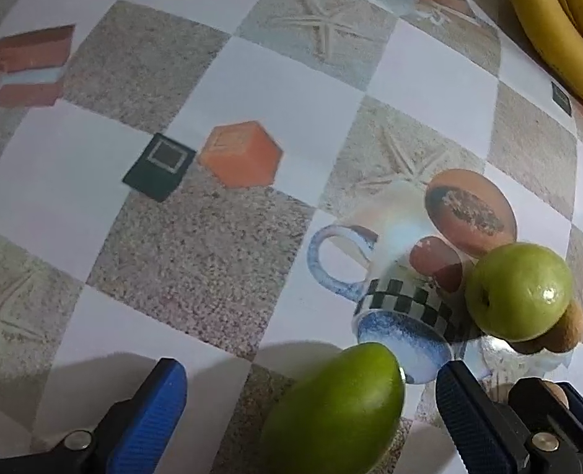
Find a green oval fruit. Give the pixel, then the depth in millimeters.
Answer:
(334, 424), 98 millimeters

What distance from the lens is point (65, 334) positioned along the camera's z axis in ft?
0.386

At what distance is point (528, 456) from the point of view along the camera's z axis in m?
0.061

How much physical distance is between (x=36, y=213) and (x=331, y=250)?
0.388ft

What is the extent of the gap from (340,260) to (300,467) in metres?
0.076

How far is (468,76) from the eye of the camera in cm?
18.1

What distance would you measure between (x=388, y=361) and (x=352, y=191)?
0.229ft

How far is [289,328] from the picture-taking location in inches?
5.25

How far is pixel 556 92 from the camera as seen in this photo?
19.9 cm

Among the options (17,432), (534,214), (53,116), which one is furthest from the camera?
(534,214)

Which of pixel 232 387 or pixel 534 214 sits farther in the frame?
pixel 534 214

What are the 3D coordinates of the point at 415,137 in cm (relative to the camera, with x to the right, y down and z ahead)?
(5.6, -4.6, 16.3)

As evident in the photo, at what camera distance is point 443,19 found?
19.1cm

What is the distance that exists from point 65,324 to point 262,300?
0.074m

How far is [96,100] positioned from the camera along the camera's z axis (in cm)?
14.1

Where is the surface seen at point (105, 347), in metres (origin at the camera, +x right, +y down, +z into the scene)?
(-0.067, 0.038, 0.119)

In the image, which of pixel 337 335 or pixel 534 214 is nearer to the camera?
pixel 337 335

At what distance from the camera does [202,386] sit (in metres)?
0.123
